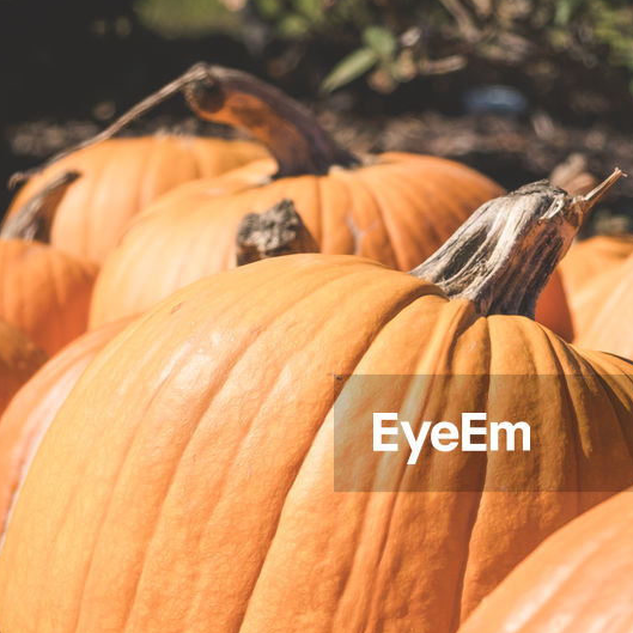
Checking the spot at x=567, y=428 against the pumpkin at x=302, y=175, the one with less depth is the spot at x=567, y=428.
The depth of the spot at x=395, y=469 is 73.4 centimetres.
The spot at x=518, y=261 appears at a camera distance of 82.0 centimetres.
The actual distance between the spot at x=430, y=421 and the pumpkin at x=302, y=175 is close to 52.8 centimetres.
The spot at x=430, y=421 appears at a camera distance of 74.1 centimetres.
